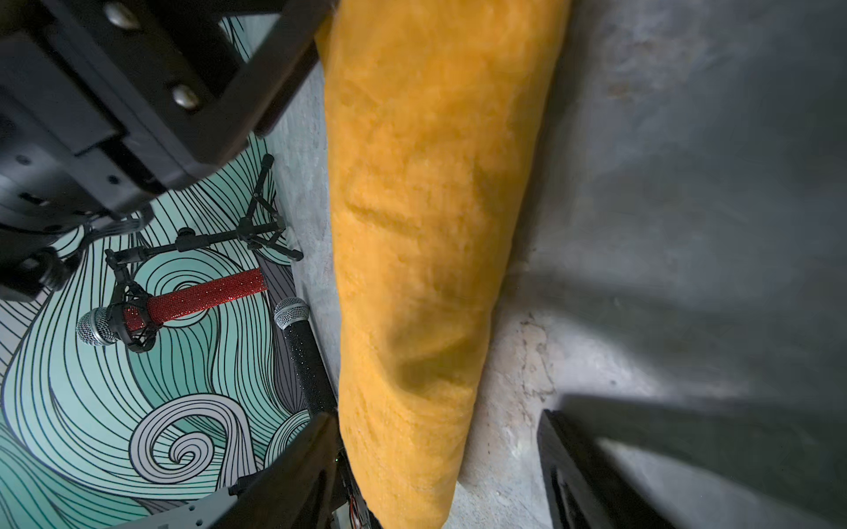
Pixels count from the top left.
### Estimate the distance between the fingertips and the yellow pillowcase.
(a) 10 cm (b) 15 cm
a

